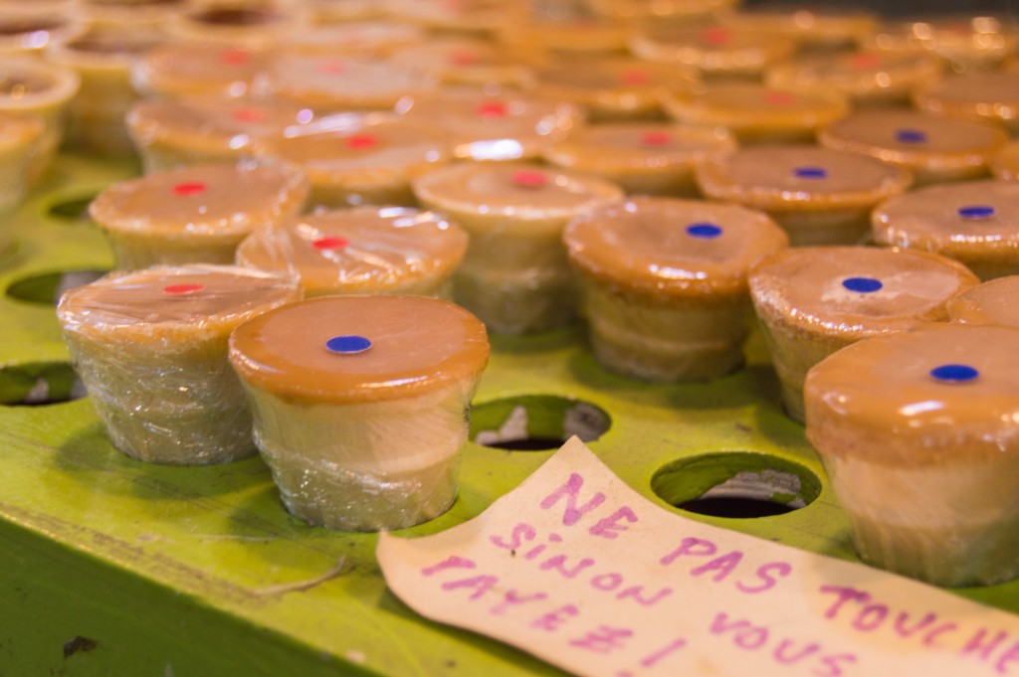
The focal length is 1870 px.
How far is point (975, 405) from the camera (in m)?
0.44
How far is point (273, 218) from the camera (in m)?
0.60
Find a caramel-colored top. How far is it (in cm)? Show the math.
Position in the image: (358, 348)
Opposite edges: (230, 354), (487, 342)
Size in pixels = sqrt((487 - 230)**2 + (354 - 342)**2) = 257 px
True size ~ 6.7 cm
Depth = focal length * true size / size in pixels = 1870 * 6.7 / 257 = 48.8 cm
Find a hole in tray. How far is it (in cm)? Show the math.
Position in the image: (736, 485)
Opposite edges: (651, 483), (820, 485)
Size in pixels = sqrt((820 - 651)**2 + (485 - 483)**2) = 169 px
True size ~ 4.9 cm
Depth = focal length * true size / size in pixels = 1870 * 4.9 / 169 = 54.2 cm
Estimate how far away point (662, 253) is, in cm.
57.3
